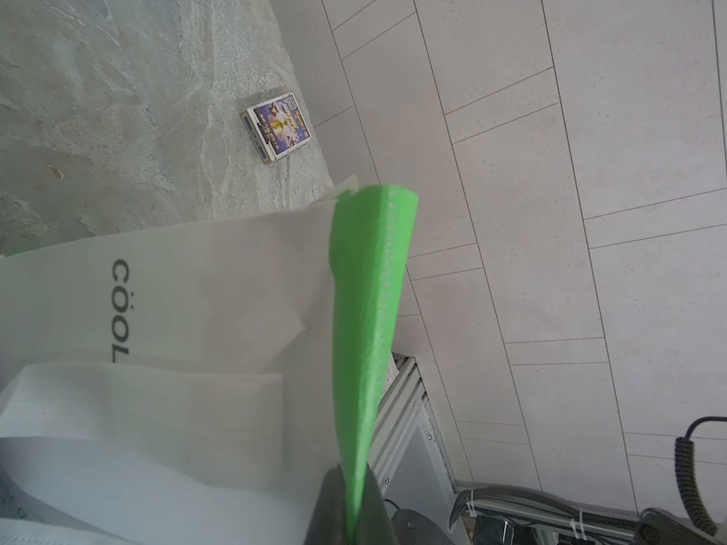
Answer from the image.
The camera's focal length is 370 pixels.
(1) Quick one: pixel (556, 104) or pixel (78, 33), which is farther out from the camera?
Solution: Pixel (556, 104)
(2) From this vantage point, how far off is pixel (630, 427) (cm)?
Solution: 52.9 centimeters
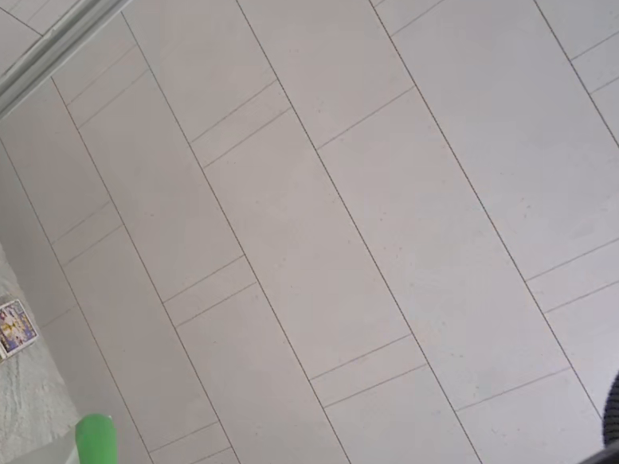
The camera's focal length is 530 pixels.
(3) From this vantage point, how far off is pixel (64, 13) (cm)?
Solution: 68.3 centimeters
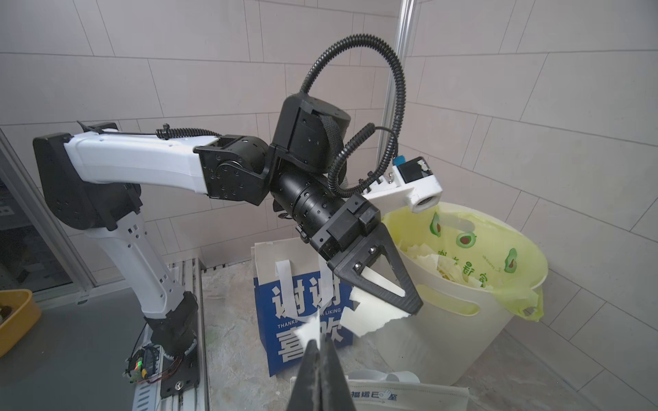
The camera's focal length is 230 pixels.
(4) From this vantage point, how far off is pixel (423, 340) (cm)?
Solution: 42.1 centimeters
